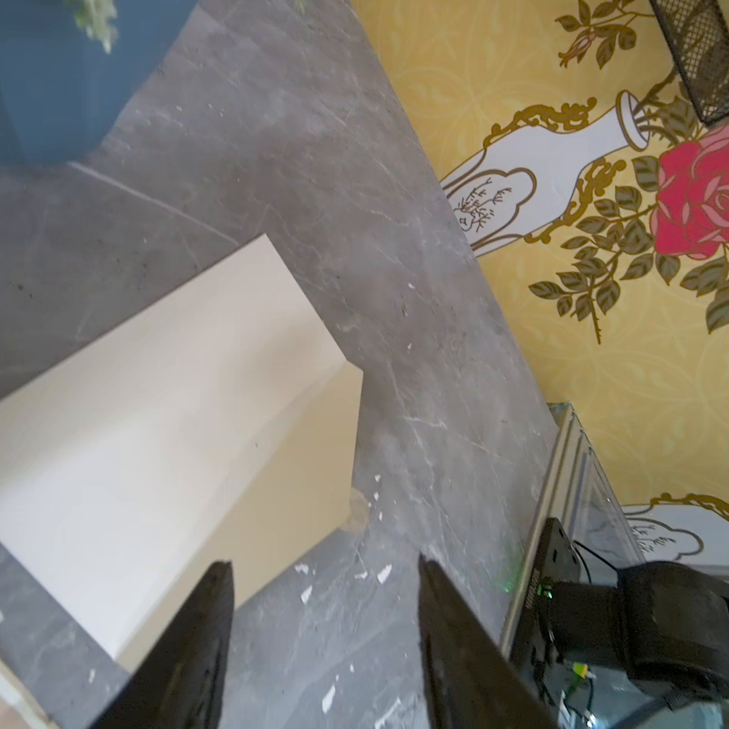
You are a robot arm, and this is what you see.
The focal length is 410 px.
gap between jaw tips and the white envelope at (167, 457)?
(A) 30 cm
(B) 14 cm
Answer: B
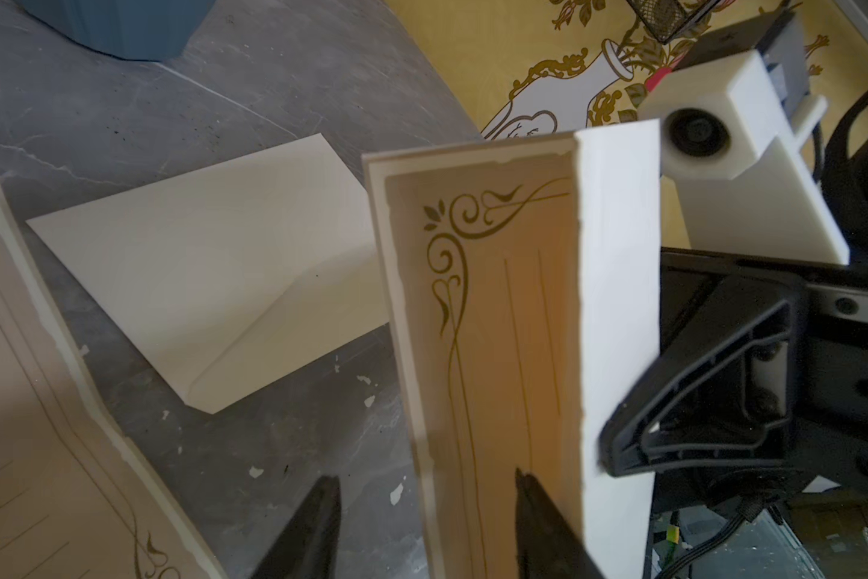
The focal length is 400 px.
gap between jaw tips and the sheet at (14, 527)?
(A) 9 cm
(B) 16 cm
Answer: B
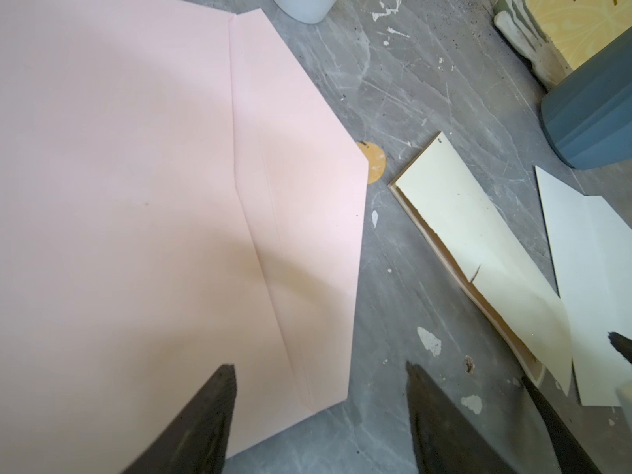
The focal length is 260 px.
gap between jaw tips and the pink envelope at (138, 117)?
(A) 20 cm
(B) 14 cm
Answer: B
